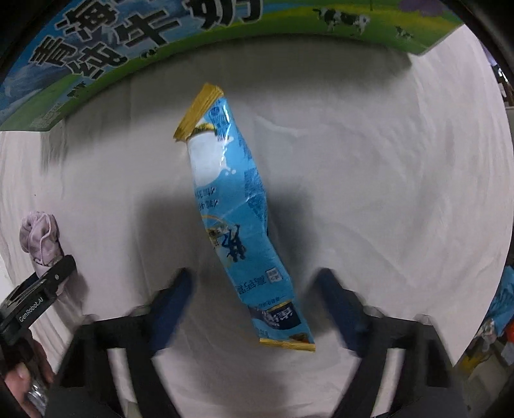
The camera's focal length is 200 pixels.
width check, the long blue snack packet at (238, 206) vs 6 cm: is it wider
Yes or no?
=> No
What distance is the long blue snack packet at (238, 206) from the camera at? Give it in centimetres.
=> Around 7.9 cm
